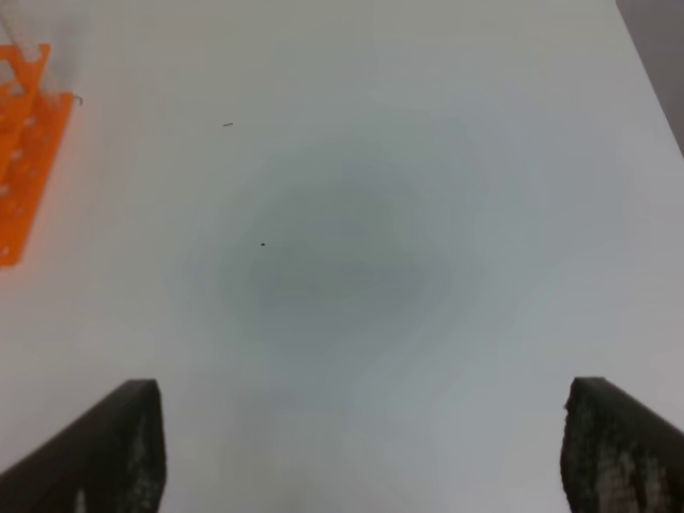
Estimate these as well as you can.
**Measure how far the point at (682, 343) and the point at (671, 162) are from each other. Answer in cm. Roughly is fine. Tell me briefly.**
Between the point at (682, 343) and the point at (671, 162), the distance is 15 centimeters.

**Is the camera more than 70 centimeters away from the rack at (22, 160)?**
No

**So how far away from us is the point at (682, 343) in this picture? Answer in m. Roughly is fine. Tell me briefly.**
From the lens, the point at (682, 343) is about 0.40 meters away.

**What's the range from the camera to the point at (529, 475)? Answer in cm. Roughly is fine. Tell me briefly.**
The z-distance from the camera to the point at (529, 475) is 36 centimeters.

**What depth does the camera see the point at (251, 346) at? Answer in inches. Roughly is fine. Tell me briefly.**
The range from the camera to the point at (251, 346) is 16 inches.

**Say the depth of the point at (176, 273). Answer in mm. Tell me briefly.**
The z-distance from the camera to the point at (176, 273) is 435 millimeters.

